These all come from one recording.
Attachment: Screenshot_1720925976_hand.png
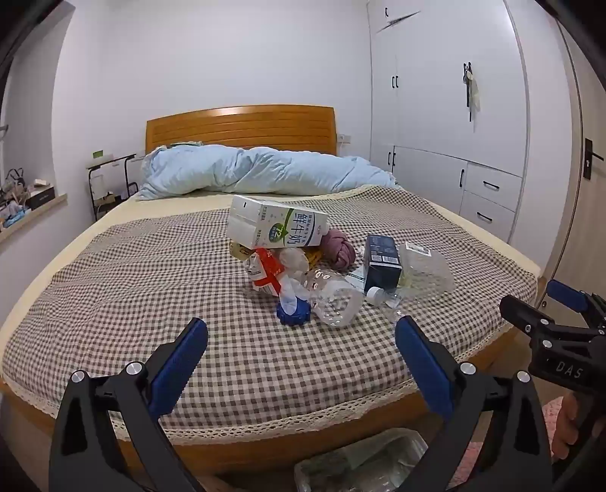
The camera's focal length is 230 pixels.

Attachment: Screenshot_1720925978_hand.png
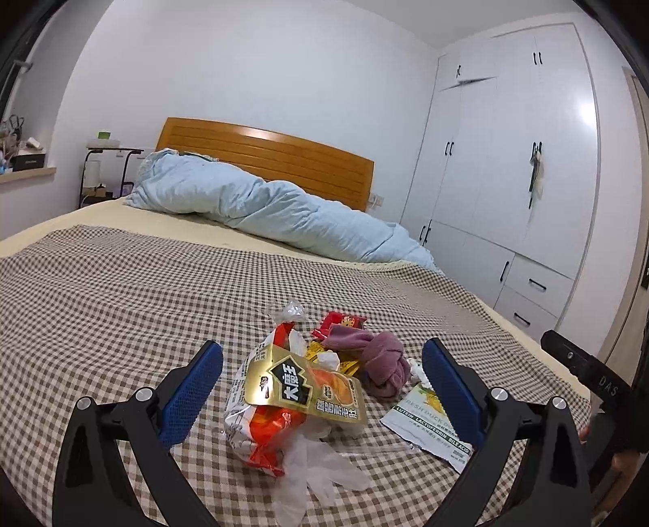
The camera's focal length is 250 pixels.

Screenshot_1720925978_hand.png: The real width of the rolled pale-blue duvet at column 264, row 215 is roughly 22.0 cm.
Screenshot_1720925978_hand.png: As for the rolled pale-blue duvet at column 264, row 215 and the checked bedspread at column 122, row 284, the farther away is the rolled pale-blue duvet.
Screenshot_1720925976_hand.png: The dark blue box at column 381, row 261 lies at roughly 39.9 cm from the camera.
